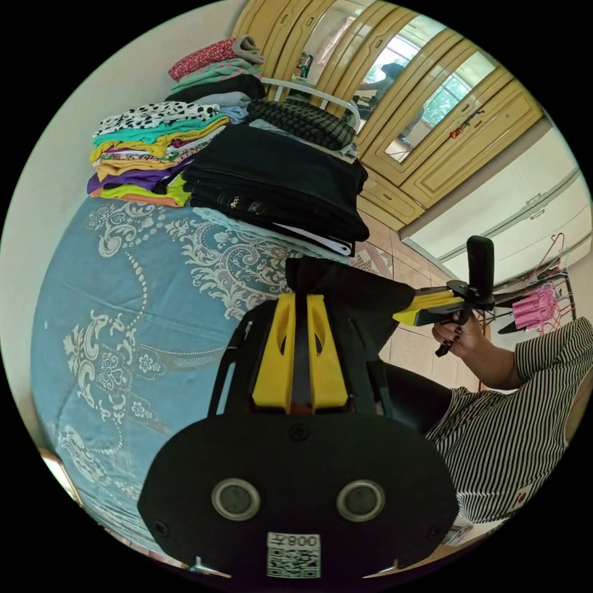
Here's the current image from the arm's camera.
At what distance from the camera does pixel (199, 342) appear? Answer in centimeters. roughly 47 cm
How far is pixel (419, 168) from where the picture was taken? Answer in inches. roughly 40 in
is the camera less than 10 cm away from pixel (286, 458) yep
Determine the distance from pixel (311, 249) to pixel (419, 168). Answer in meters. roughly 1.44 m
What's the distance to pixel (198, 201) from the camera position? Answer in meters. roughly 0.48 m
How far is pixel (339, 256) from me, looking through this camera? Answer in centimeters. roughly 60 cm
